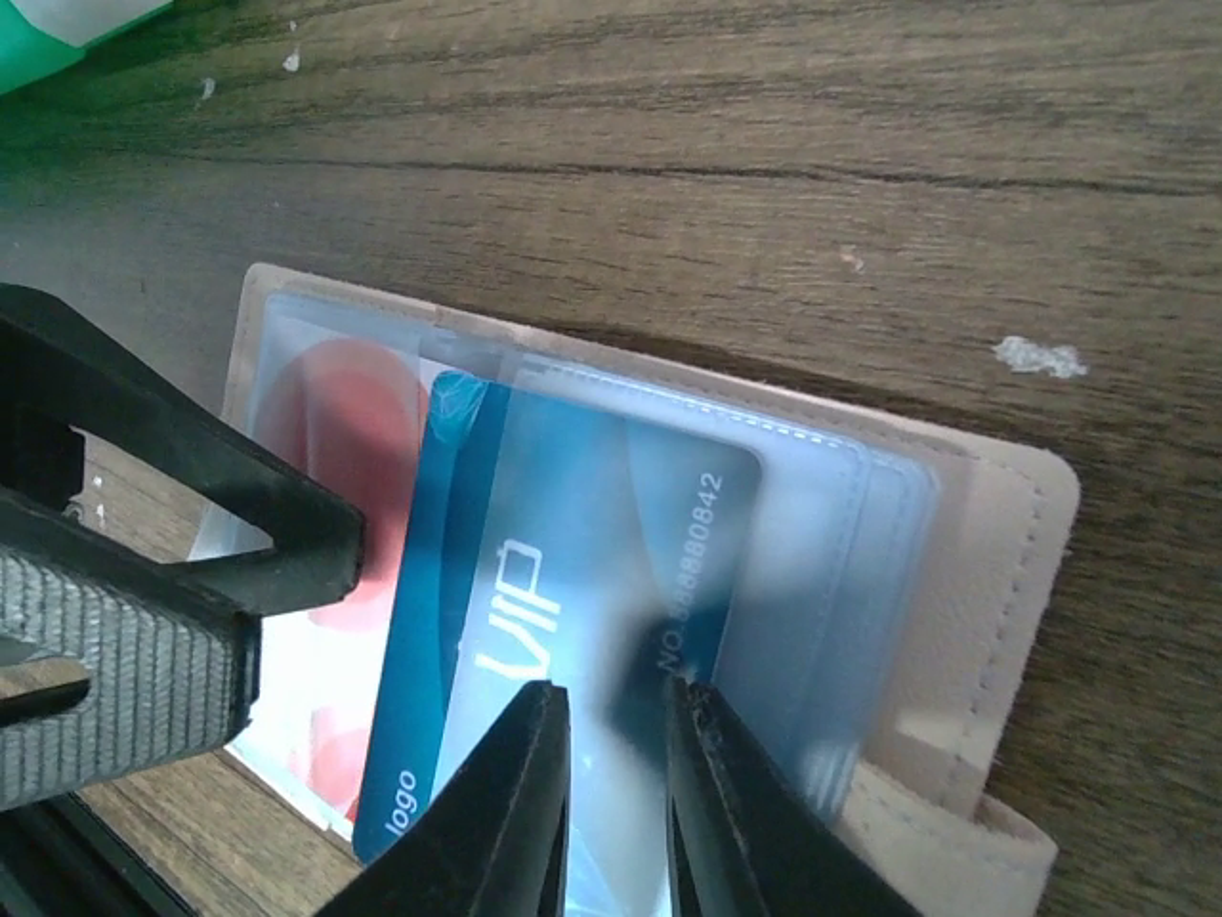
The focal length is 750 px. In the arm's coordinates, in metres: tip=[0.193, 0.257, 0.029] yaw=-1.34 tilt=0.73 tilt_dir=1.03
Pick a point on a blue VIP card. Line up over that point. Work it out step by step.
Blue VIP card: at (575, 553)
Where the gripper would land: (644, 715)
Offset right in the picture: about -0.009 m
Offset up in the picture: about 0.022 m
Picture right, in the arm's axes = (cos(yaw), sin(yaw)) = (cos(-1.34), sin(-1.34)) = (0.229, -0.973)
Picture up, in the arm's axes = (-sin(yaw), cos(yaw)) = (0.973, 0.229)
Move = offset right * picture right + offset up * picture up = -0.009 * (0.229, -0.973) + 0.022 * (0.973, 0.229) = (0.019, 0.014) m
Target = tip + move = (0.193, 0.257) + (0.019, 0.014) = (0.212, 0.271) m
Length of the move = sqrt(0.019^2 + 0.014^2) = 0.024 m
Lined up before moving (within 0.02 m)? 0.024 >= 0.02, so no
